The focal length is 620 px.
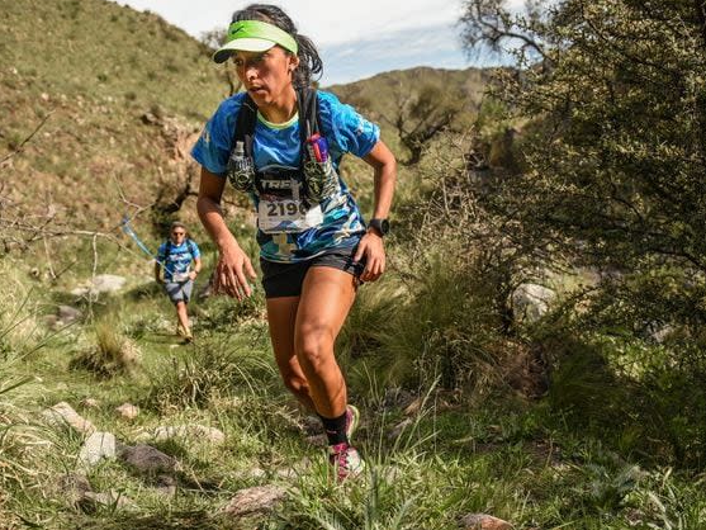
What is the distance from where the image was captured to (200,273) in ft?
40.5

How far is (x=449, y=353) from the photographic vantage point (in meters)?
5.02

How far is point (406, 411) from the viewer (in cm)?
468

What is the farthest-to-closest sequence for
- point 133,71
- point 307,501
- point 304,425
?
1. point 133,71
2. point 304,425
3. point 307,501

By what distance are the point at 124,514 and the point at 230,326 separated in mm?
5743

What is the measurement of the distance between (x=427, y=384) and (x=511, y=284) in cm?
113

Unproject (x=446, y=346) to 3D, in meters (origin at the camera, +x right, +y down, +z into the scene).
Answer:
(0.75, 0.66, 4.97)

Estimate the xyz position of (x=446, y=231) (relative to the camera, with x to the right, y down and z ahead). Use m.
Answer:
(0.92, -0.33, 6.14)

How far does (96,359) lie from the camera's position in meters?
6.17

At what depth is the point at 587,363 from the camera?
4605 millimetres

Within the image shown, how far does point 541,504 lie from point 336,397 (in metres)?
1.06

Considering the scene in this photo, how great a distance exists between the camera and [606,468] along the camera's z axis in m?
3.23

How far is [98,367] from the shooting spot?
20.0 feet

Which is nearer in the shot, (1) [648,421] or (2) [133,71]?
(1) [648,421]

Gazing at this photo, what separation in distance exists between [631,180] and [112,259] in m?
13.2

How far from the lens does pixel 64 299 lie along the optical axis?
11510 mm

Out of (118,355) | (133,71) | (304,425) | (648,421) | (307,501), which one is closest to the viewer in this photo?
(307,501)

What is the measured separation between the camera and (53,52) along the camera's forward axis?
22252 mm

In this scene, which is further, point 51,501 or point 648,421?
point 648,421

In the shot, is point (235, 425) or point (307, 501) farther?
point (235, 425)

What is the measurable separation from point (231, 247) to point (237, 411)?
1.81 metres

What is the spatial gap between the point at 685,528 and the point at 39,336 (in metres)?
6.14

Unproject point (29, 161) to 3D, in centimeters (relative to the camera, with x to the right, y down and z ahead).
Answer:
(-852, -272, 1624)
